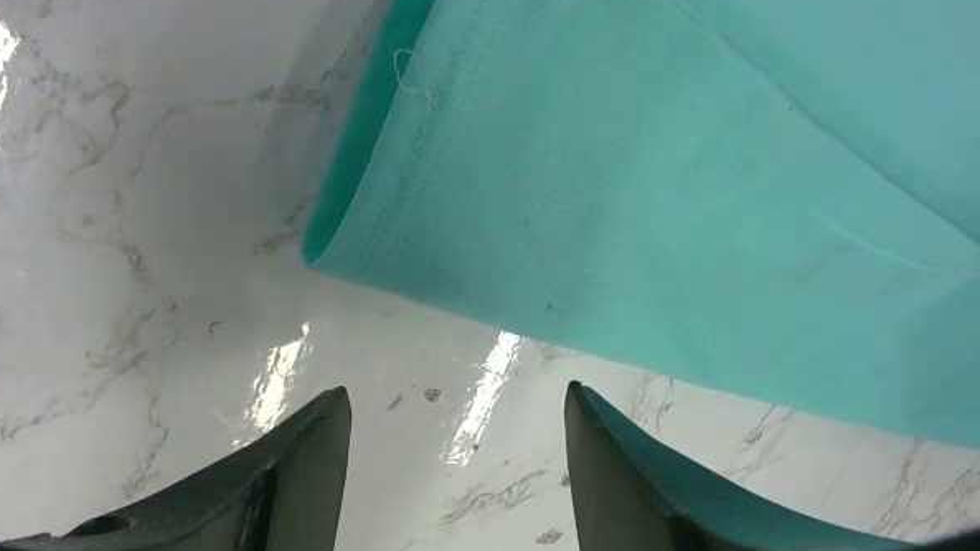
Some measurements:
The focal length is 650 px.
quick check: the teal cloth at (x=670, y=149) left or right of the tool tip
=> right
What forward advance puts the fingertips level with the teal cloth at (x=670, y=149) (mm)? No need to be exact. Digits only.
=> 86
